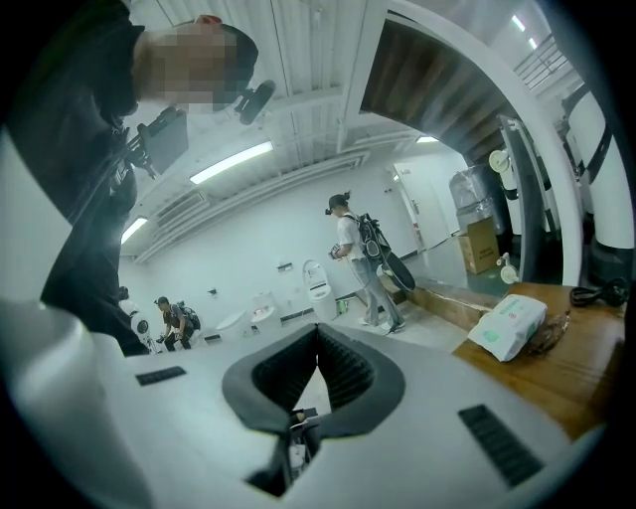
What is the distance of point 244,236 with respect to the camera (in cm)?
298.0

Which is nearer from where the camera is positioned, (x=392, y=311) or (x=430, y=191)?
(x=392, y=311)

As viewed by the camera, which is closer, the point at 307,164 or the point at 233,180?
the point at 233,180

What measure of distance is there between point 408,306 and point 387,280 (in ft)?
2.322

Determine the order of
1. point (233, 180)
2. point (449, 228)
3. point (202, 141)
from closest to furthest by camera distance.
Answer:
point (202, 141), point (233, 180), point (449, 228)

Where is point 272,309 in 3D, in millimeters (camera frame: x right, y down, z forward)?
(-762, 956, 2454)

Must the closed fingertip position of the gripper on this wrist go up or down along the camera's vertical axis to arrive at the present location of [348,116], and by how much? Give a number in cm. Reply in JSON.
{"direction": "up", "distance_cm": 193.6}

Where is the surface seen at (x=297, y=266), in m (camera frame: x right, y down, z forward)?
(-0.383, 0.251, 2.942)

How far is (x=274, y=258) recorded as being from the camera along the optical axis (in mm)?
2958

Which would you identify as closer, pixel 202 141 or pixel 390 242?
pixel 202 141

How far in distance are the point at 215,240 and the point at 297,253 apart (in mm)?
1920

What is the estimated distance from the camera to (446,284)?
4.032 feet

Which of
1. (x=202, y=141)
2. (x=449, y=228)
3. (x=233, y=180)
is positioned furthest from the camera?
(x=449, y=228)

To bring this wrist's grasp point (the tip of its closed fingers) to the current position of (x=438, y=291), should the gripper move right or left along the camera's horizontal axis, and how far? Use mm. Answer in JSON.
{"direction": "right", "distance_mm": 1198}

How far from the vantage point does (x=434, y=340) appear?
3.276 feet

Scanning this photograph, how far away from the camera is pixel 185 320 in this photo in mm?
2249

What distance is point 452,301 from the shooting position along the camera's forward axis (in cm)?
101.3

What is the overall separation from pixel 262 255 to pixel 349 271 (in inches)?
69.58

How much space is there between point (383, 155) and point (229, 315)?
5030 millimetres

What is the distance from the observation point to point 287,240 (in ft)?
9.700

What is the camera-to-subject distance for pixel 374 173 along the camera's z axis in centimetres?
293.4

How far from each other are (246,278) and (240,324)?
3.057ft

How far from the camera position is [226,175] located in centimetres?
223.9

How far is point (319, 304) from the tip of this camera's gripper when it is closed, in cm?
226.2

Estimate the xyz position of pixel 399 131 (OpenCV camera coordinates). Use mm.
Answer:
(1527, -2259, 2108)

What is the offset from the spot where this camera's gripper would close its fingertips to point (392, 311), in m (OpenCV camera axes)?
(0.776, 0.537, 1.292)

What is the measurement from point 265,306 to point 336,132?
326.3 cm
